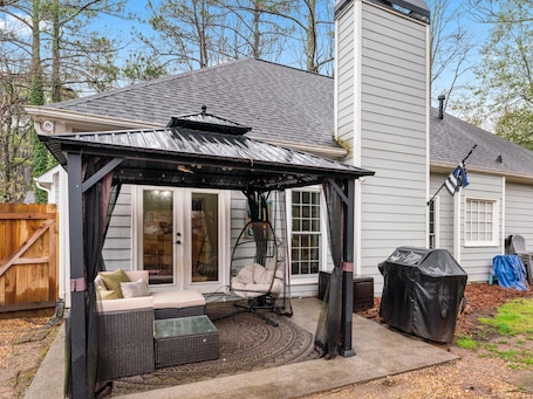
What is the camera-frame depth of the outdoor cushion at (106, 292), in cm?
331.6
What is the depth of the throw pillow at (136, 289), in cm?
370.9
